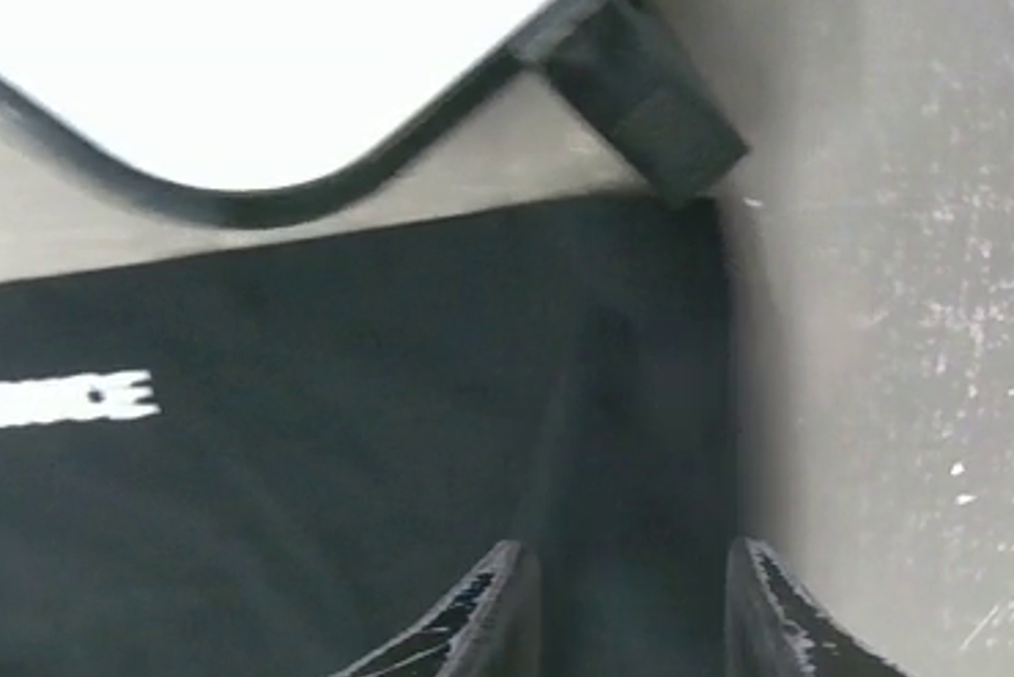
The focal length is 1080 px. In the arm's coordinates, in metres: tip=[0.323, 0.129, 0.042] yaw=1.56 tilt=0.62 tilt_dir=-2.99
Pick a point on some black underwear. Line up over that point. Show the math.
Black underwear: pixel (193, 546)
Where the gripper would land: (653, 493)
Error right in the picture ≈ -0.082 m
Error up in the picture ≈ -0.014 m
Picture right, in the arm's axes = (cos(yaw), sin(yaw)) = (cos(1.56), sin(1.56)) = (0.011, 1.000)
Picture up, in the arm's axes = (-sin(yaw), cos(yaw)) = (-1.000, 0.011)
Move = error right × picture right + error up × picture up = -0.082 × (0.011, 1.000) + (-0.014) × (-1.000, 0.011) = (0.013, -0.082) m
New position = tip + move = (0.323, 0.129) + (0.013, -0.082) = (0.336, 0.047) m
Length of the move = √(0.013² + (-0.082)²) = 0.083 m
Lined up before moving (within 0.02 m)? 0.083 ≥ 0.02, so no
